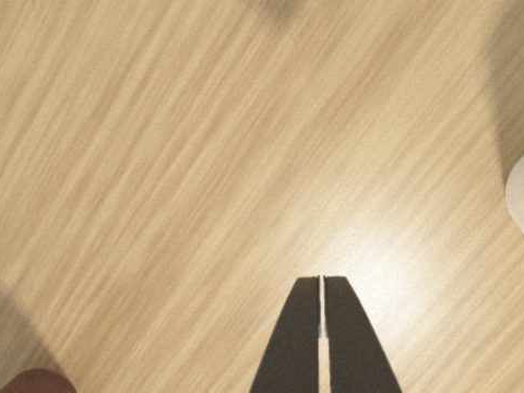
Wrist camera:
- What's the distance between the gripper's fingertips and point (284, 76)? A rough figure will do.
- 134 mm
- Is point (168, 10) leftward or rightward of the gripper?
- left
- What forward distance along the approach axis separates the fingertips from point (168, 10)? A rough figure will do.
- 127 mm
- As the gripper's camera sees it, which way, up or down, to aim at point (168, 10)?
- up
